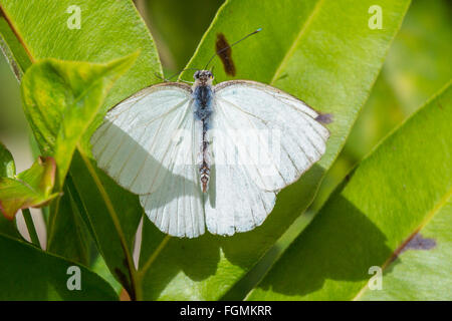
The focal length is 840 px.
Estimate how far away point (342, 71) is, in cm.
22.6
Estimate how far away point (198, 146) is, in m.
0.242
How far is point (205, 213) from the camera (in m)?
0.231
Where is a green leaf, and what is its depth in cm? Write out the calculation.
Position in the image: (66, 102)
Edges: (41, 150), (88, 62)
Size in pixels = √((88 − 41)² + (150 − 62)²) = 100 px
Actual size ≈ 2.2 cm
Depth = focal length × actual size / size in pixels = 840 × 2.2 / 100 = 18.5 cm
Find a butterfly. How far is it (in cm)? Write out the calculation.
Position in the image: (208, 151)
Edges: (95, 157), (324, 143)
Size in pixels = √((324 − 95)² + (157 − 143)²) = 229 px
Actual size ≈ 6.3 cm
Depth = focal length × actual size / size in pixels = 840 × 6.3 / 229 = 23.1 cm
